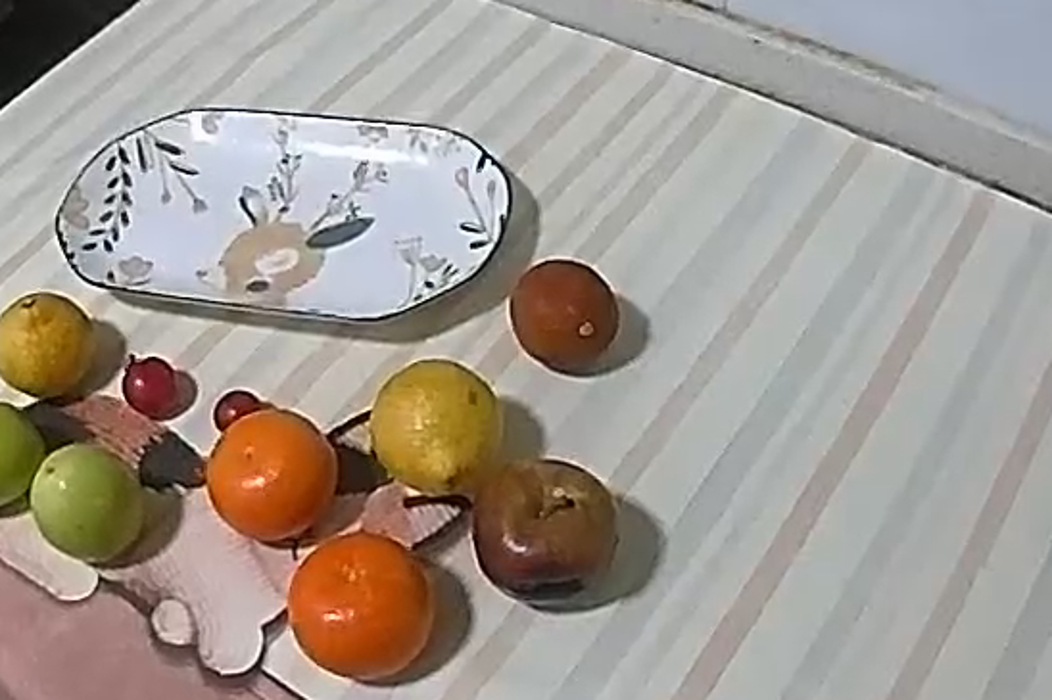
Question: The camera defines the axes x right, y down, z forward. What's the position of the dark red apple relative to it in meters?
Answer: (0.009, 0.051, 0.508)

